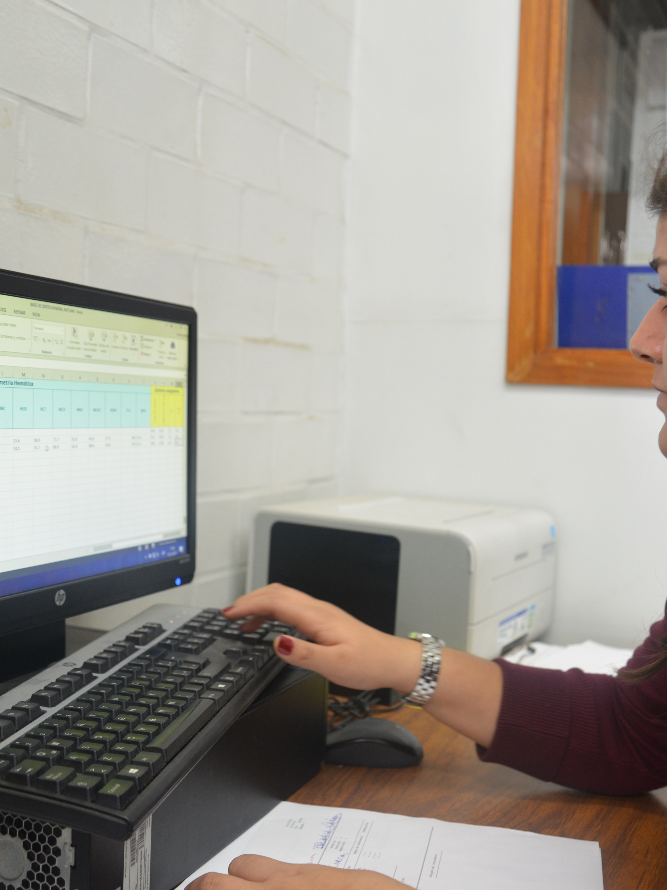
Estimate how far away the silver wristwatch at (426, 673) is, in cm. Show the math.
Edges: (428, 633), (420, 706)
Physical size ≈ 6.6 cm
Apparent size = sqrt((428 - 420)^2 + (706 - 633)^2) = 73 px
Focal length ≈ 1070 px
Depth = focal length * physical size / apparent size = 1070 * 6.6 / 73 = 96.7 cm
